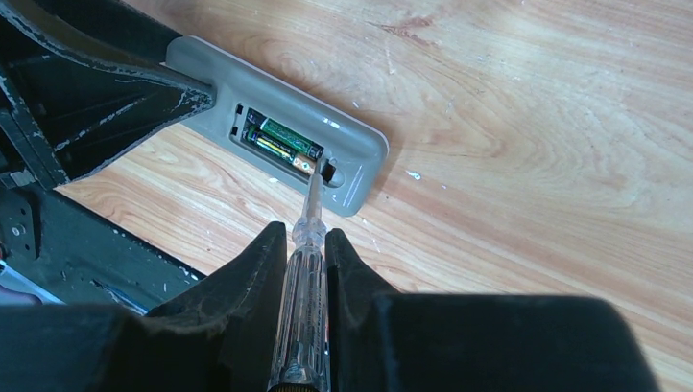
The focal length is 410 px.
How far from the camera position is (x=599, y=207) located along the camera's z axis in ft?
0.62

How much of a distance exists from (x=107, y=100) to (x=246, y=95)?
0.211ft

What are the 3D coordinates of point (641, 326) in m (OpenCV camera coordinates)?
(0.138, 0.061, 0.203)

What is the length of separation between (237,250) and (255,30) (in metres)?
0.14

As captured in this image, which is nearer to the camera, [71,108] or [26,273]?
[71,108]

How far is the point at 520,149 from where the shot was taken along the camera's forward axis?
0.623ft

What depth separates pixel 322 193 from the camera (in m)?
0.21

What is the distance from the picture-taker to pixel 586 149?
0.18m

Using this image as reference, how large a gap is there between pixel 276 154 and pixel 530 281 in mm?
144

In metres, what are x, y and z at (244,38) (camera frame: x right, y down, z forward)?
(-0.055, -0.084, 0.215)

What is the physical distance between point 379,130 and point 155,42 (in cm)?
12.9

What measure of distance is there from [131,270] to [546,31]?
328 millimetres

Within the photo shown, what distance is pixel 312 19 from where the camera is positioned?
19.9 centimetres

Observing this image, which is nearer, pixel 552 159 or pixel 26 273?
pixel 552 159

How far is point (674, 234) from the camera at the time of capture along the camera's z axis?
18.3cm

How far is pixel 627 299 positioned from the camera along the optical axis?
20.0 centimetres

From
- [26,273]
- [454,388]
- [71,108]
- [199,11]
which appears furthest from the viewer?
[26,273]

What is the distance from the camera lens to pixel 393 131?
0.21 metres

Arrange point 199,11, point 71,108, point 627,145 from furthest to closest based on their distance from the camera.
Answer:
point 199,11 → point 627,145 → point 71,108

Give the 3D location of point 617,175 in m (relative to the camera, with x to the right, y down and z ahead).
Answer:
(0.115, -0.009, 0.181)

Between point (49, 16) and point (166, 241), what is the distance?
197 mm

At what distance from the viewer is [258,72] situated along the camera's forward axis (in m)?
0.20

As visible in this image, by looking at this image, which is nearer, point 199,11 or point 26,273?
point 199,11
